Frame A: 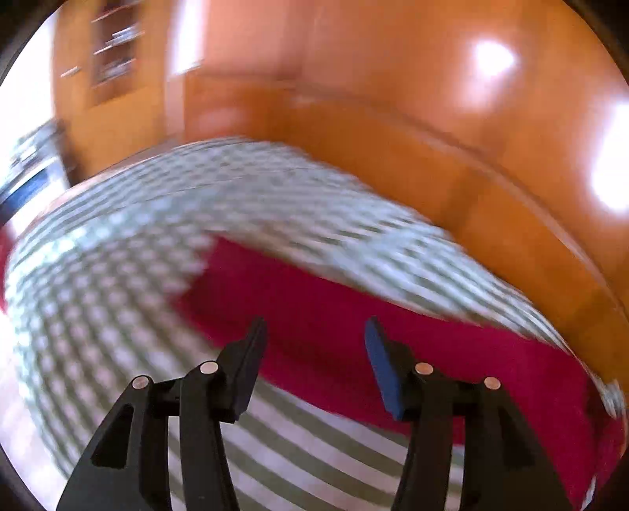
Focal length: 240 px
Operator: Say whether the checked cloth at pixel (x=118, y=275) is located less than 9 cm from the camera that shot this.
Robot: no
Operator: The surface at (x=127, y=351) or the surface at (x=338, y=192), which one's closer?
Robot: the surface at (x=127, y=351)
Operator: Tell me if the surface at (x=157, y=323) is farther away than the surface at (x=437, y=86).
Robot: no
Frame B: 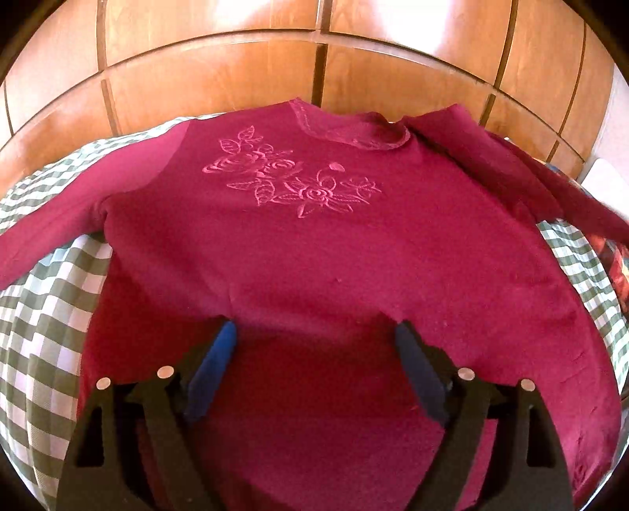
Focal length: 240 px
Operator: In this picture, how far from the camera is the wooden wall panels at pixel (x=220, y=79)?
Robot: 29.4 cm
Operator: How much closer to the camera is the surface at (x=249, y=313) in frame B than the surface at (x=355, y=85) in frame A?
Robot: 23.1 cm
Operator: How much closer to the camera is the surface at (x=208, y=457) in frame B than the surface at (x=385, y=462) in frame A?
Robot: 6.8 cm
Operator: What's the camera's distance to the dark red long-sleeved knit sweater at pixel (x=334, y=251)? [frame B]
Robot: 13.0 cm
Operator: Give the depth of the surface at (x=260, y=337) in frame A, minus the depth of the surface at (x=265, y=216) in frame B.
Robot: -4.4 cm
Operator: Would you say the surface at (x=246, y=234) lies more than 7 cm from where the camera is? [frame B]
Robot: yes
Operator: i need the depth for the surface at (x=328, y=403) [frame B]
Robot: 8.4 cm
